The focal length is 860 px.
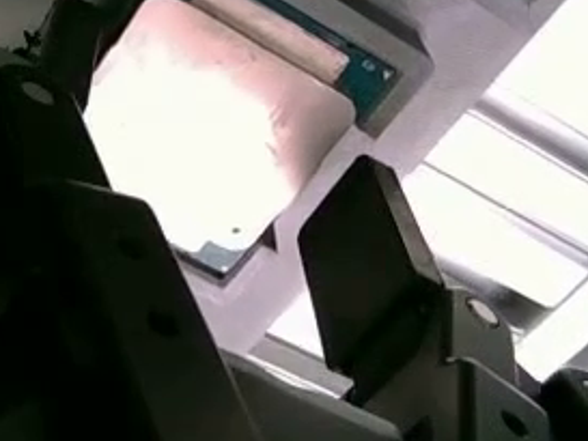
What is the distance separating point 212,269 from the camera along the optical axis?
171mm

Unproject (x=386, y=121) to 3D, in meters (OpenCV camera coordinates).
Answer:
(0.016, -0.018, 0.155)

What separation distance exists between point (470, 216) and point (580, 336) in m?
0.05

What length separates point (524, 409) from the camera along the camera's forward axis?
10.8cm

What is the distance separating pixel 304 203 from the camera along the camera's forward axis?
0.18 meters

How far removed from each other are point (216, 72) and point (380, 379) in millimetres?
56

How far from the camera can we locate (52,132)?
0.350 ft

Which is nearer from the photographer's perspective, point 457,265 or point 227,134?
point 227,134

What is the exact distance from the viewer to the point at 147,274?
0.289 feet

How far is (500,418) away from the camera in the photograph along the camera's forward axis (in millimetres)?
102

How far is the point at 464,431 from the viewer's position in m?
0.10

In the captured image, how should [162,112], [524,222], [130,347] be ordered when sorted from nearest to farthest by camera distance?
[130,347]
[162,112]
[524,222]

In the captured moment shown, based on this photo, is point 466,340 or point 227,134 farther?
point 227,134

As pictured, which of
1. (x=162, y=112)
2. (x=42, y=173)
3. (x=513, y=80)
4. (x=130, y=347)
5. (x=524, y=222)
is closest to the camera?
(x=130, y=347)

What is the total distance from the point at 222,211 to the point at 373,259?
33mm

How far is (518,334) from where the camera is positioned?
0.706 ft

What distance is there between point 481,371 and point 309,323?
0.323 feet

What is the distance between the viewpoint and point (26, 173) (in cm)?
9.6

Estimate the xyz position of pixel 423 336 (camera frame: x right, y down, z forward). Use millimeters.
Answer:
(18, 16, 127)

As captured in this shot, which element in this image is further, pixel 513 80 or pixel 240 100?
pixel 513 80

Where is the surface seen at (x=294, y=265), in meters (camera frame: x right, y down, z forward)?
(-0.001, 0.010, 0.187)

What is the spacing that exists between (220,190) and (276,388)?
0.07m
